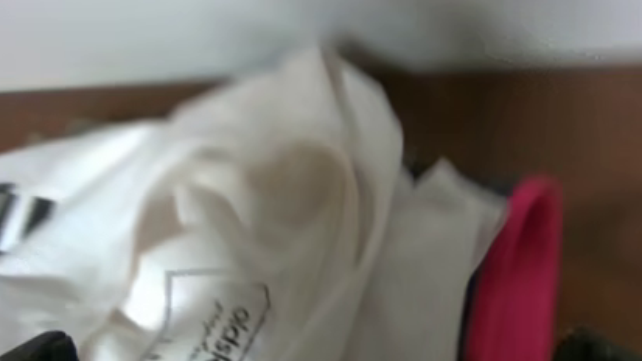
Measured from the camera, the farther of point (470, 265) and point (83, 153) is point (83, 153).
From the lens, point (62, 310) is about 7.2 inches away.
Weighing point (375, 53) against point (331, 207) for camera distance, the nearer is point (331, 207).
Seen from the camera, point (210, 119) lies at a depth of 8.1 inches.
